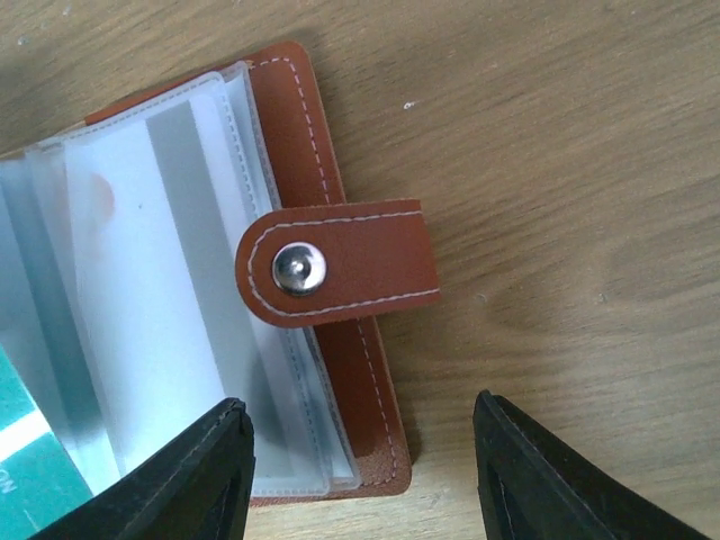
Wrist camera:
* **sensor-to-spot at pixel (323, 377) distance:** 9 centimeters
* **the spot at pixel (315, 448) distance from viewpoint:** 10 centimeters
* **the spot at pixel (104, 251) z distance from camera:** 10 centimeters
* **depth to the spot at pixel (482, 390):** 10 centimeters
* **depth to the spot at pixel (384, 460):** 10 centimeters
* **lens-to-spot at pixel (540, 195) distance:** 9 centimeters
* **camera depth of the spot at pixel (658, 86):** 9 centimeters
